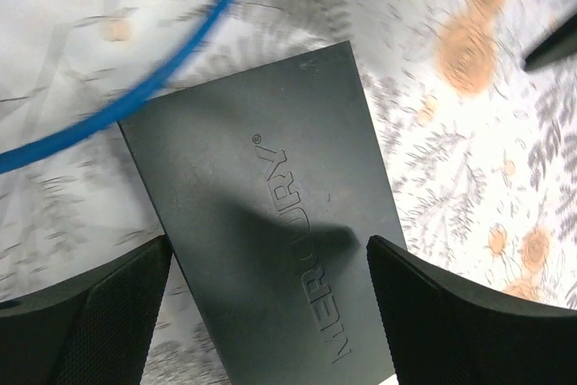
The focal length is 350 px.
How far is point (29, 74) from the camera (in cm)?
12.9
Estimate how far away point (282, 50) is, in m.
0.162
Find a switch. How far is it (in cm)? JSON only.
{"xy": [255, 184], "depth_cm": 13.7}
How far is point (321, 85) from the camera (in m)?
0.143
